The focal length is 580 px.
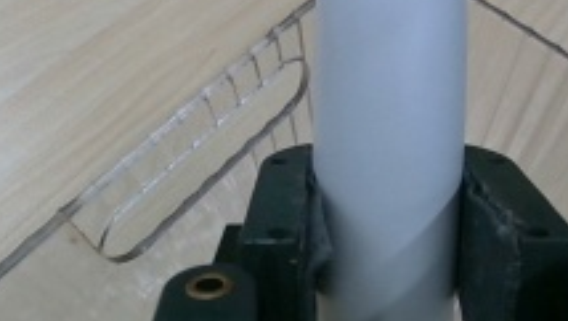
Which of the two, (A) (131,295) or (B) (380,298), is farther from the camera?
(A) (131,295)

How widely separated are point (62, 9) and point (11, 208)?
0.360 ft

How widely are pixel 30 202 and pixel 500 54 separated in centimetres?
20.8

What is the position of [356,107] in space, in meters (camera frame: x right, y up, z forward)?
(0.011, 0.008, 0.087)

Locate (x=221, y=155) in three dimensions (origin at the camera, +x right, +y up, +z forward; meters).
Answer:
(-0.025, 0.002, 0.239)

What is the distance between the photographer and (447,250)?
0.301ft

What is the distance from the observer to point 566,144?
0.743 ft

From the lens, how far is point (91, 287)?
21.2cm

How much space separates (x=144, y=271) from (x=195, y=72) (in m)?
0.09

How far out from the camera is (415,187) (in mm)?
88

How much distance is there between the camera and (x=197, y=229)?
221 millimetres

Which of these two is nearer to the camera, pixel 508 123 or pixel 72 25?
pixel 508 123

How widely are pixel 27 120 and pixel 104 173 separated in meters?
0.05

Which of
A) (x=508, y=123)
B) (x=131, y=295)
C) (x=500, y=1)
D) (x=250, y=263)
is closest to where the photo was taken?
(x=250, y=263)

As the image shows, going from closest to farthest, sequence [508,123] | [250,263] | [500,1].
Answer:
[250,263]
[508,123]
[500,1]

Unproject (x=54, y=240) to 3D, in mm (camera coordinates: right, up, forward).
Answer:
(-85, -30, 223)

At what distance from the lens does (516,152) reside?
22.6 centimetres

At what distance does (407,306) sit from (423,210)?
1.6 cm

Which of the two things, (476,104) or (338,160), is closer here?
(338,160)

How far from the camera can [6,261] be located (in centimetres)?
21.8

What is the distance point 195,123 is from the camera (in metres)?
0.25

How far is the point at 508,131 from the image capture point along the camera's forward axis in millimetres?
232
